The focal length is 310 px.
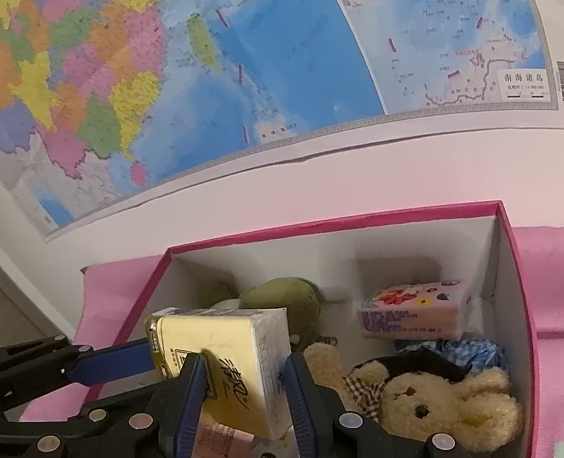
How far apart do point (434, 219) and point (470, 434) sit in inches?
4.94

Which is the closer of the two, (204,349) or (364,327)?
(204,349)

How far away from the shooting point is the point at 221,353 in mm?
113

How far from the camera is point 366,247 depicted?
215mm

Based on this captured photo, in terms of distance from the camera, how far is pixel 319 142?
23.8 cm

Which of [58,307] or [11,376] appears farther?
[58,307]

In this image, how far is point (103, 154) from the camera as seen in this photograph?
333 mm

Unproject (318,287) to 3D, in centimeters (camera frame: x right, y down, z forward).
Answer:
(3.1, 4.9, 26.1)

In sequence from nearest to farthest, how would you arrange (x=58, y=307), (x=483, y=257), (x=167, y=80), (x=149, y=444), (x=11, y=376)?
(x=149, y=444) → (x=11, y=376) → (x=483, y=257) → (x=167, y=80) → (x=58, y=307)

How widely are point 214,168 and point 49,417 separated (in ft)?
1.400

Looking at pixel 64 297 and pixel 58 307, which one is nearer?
pixel 64 297

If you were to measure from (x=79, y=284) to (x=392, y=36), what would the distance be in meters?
0.872

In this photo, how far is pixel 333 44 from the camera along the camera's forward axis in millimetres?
184

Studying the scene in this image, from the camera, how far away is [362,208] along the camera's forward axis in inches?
10.39

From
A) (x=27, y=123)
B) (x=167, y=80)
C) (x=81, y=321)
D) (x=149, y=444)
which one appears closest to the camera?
(x=149, y=444)

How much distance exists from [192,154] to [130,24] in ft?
0.473

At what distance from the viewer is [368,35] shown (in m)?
0.171

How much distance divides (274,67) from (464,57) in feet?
0.435

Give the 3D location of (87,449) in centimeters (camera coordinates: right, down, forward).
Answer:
(-5.0, 5.6, 5.5)

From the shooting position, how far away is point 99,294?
19.33 inches

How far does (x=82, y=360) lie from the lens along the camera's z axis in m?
0.126

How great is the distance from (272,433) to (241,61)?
237 mm

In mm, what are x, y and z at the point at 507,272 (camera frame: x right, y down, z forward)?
(133, 18, 147)
